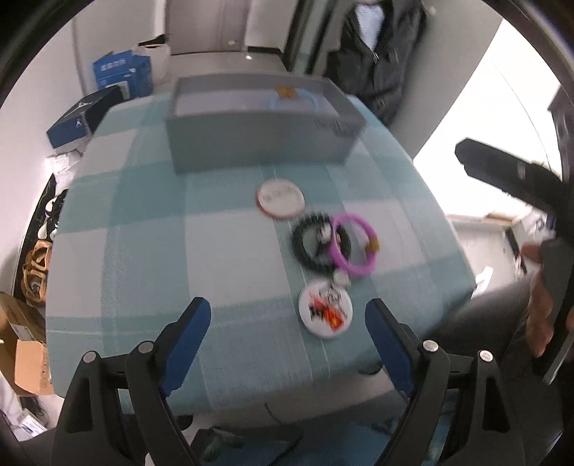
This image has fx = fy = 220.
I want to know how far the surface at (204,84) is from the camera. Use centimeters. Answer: About 18.3cm.
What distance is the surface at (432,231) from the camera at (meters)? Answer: 0.215m, roughly.
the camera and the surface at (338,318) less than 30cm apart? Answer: yes
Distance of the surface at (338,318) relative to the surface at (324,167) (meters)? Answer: 0.153m or so.
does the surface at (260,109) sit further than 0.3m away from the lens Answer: no
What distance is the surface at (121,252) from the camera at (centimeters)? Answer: I'd say 13.7cm.
